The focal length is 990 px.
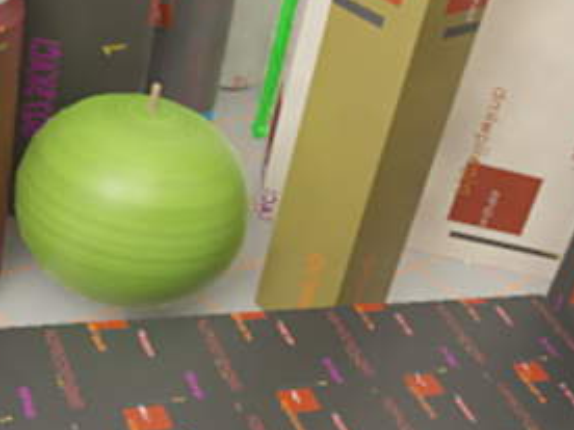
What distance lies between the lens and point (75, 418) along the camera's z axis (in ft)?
1.03

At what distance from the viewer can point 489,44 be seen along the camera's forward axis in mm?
435

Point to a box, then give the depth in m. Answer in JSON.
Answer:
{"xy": [392, 57], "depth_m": 0.348}

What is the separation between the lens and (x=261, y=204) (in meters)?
0.48

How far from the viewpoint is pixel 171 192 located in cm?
36.0

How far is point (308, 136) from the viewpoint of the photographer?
0.38m
